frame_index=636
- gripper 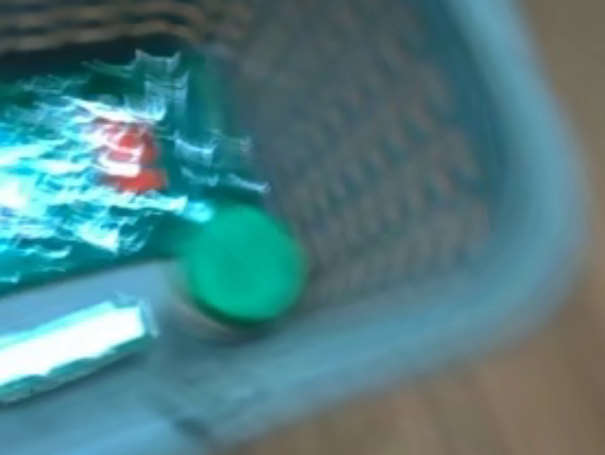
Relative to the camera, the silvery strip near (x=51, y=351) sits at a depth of 41 centimetres.
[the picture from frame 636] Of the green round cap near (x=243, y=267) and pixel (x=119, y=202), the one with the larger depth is pixel (x=119, y=202).
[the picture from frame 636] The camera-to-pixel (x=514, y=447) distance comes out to 55 centimetres.
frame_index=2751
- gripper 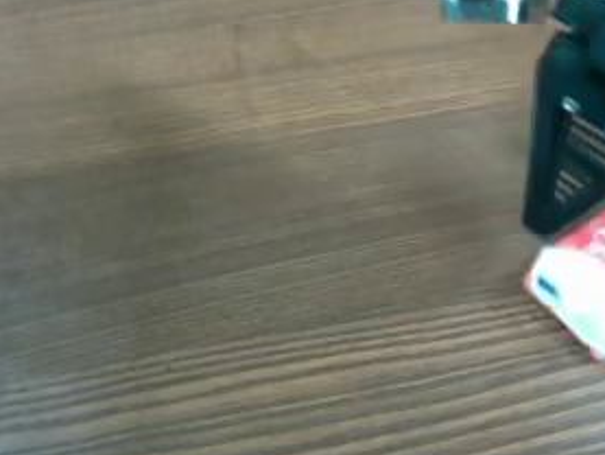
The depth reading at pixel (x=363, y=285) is 34 centimetres.
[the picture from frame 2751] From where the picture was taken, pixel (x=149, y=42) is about 44 centimetres away.
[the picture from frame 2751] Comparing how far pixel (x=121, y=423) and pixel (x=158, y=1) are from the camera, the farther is pixel (x=158, y=1).
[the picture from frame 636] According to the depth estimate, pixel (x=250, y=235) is 41 centimetres from the camera.
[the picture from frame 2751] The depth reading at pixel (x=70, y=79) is 42 centimetres.
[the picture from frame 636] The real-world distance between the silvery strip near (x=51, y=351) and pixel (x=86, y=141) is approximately 14 centimetres.
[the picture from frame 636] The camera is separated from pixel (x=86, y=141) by 47 centimetres.
